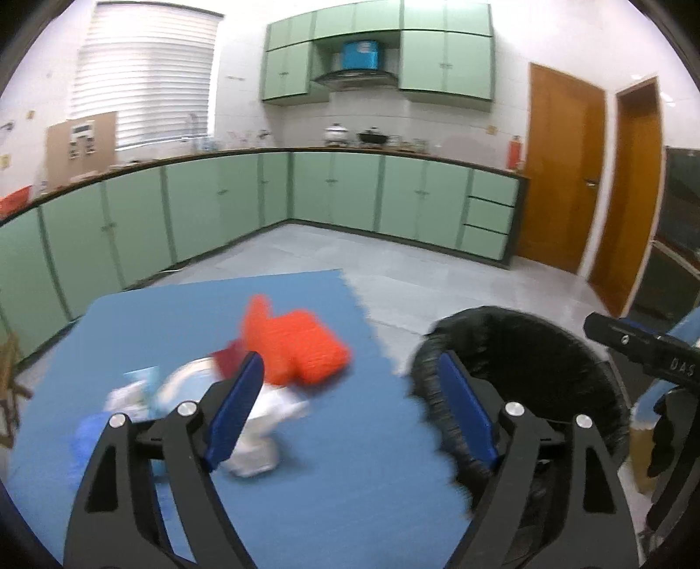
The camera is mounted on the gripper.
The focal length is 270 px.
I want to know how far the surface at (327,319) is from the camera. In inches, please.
15.0 in.
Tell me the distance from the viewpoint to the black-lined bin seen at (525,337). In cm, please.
37.7 cm.
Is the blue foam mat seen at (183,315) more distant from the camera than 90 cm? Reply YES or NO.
NO.
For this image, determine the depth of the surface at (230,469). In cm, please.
17.4 cm.
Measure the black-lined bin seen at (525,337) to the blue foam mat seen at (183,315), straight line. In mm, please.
555 mm.
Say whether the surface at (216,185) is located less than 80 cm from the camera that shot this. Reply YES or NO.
NO.
